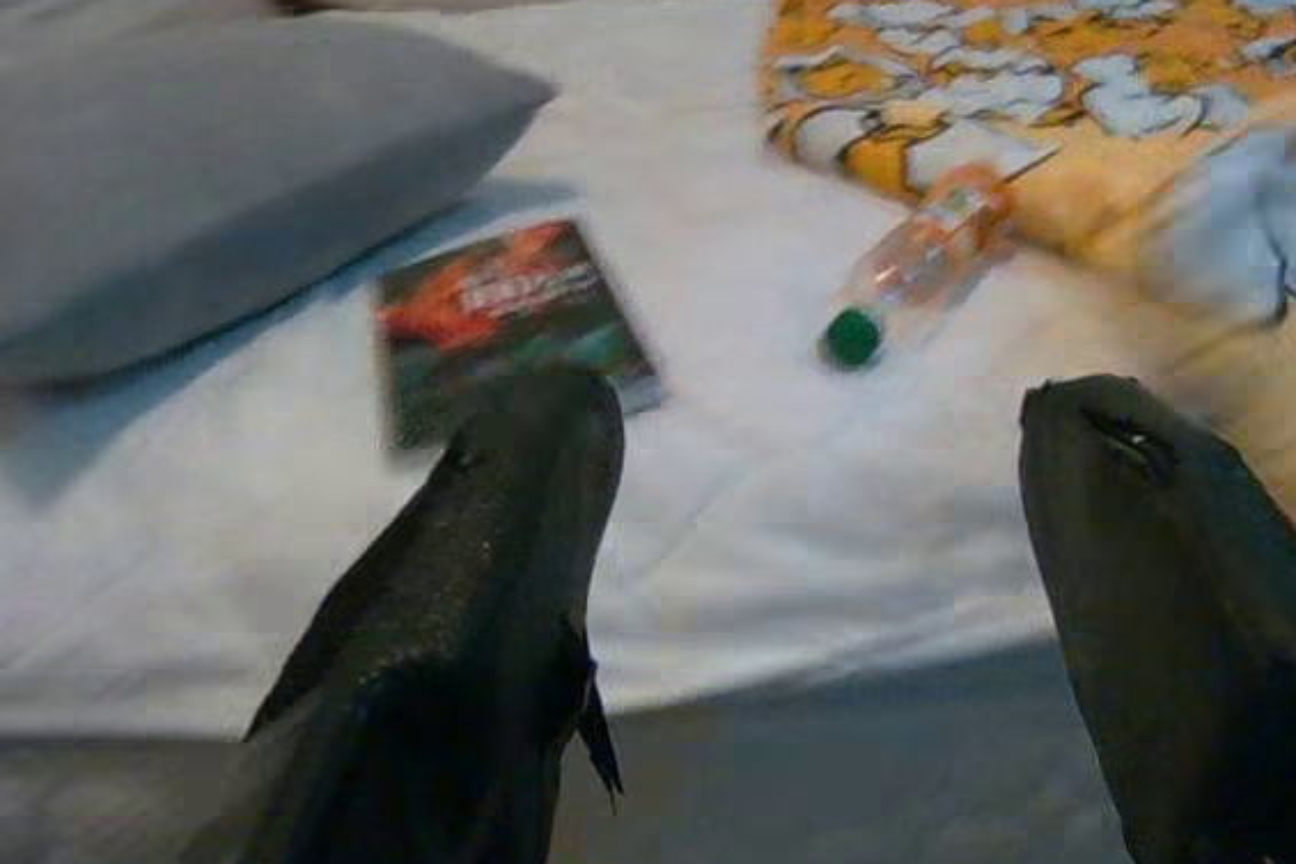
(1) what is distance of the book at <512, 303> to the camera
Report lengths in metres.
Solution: 0.559m.
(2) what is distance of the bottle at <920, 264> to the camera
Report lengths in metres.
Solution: 0.546m.
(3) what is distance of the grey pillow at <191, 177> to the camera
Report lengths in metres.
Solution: 0.507m.
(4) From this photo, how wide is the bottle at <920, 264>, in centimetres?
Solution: 5.5cm.
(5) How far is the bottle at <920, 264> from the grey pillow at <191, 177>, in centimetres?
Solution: 40.7cm.
